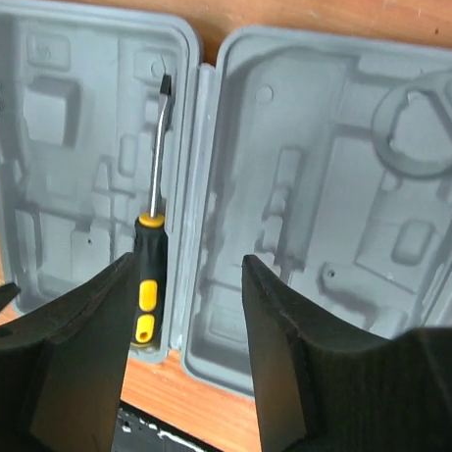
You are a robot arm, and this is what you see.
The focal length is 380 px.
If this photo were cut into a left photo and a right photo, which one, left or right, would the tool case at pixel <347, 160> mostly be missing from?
left
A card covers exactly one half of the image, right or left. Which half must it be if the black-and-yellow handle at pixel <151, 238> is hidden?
left
